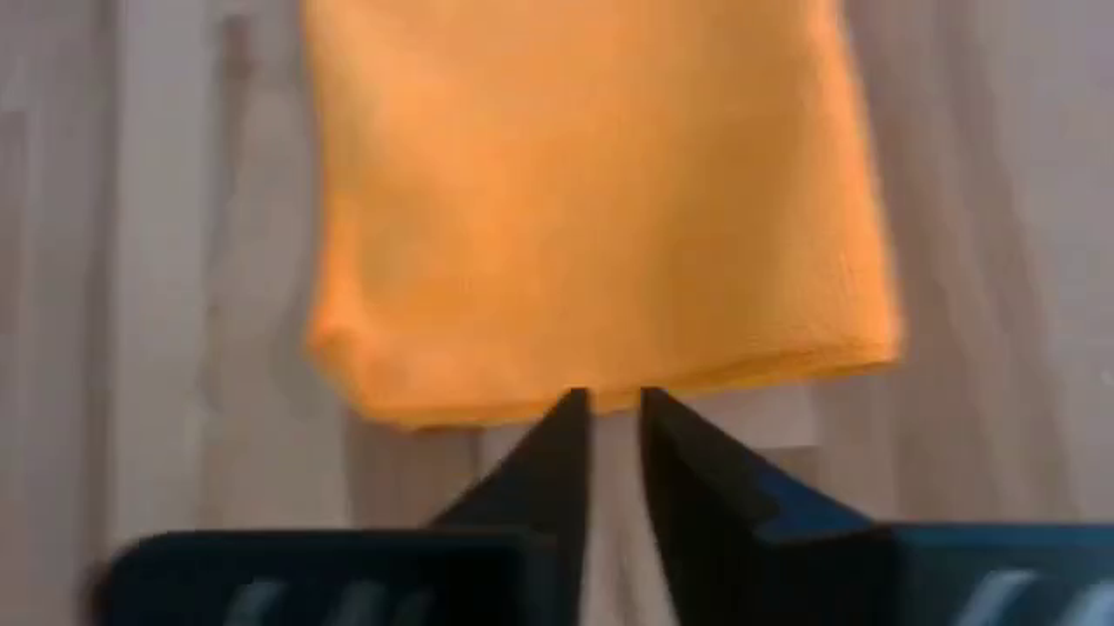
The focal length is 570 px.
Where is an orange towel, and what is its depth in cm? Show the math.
Location: (604, 219)
Edge pixels: (324, 214), (876, 205)
Size in pixels = sqrt((876 - 324)**2 + (214 - 205)**2) = 552 px
Actual size ~ 15.6 cm
Distance = focal length * actual size / size in pixels = 570 * 15.6 / 552 = 16.1 cm
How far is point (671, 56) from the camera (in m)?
0.16
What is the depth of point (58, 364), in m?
0.20
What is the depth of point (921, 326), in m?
0.14
